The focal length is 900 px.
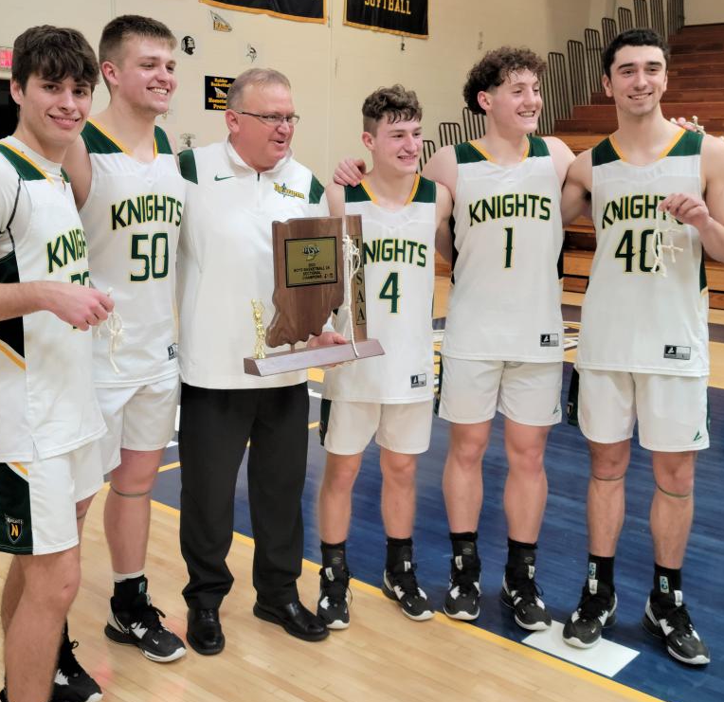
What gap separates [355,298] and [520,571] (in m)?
1.13

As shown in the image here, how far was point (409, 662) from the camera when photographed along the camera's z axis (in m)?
2.81

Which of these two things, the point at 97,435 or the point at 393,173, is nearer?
the point at 97,435

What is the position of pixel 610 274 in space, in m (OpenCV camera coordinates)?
(0.79, -0.24, 2.87)

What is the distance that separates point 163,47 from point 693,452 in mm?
2059

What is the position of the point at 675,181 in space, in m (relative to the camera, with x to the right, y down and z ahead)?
(0.96, -0.52, 2.77)

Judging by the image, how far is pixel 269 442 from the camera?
2.88 metres

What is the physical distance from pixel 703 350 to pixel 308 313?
1259 millimetres

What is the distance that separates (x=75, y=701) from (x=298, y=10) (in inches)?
410

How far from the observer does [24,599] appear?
2.12 metres

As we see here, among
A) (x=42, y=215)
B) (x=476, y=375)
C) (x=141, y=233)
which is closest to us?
(x=42, y=215)

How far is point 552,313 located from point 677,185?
1.86 feet

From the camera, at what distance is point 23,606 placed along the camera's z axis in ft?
6.94

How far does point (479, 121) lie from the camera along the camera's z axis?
1443 centimetres

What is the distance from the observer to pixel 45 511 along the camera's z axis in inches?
81.1

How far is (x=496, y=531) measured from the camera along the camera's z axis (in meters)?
3.88

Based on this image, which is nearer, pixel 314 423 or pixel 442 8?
pixel 314 423

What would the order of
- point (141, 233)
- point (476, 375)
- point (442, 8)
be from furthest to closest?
point (442, 8) > point (476, 375) > point (141, 233)

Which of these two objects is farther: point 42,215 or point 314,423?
point 314,423

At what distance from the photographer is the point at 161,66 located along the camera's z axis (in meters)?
2.58

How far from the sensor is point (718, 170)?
2.75m

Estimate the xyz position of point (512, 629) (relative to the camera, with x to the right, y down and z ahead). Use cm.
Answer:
(51, 94, 303)

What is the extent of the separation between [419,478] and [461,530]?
1.35 m
